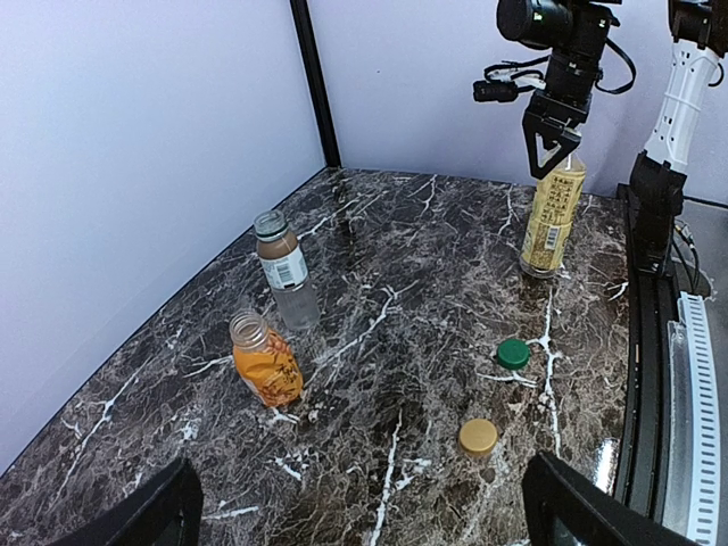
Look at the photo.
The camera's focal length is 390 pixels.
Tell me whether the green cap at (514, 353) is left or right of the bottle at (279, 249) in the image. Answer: Right.
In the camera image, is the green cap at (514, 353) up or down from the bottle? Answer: Down.
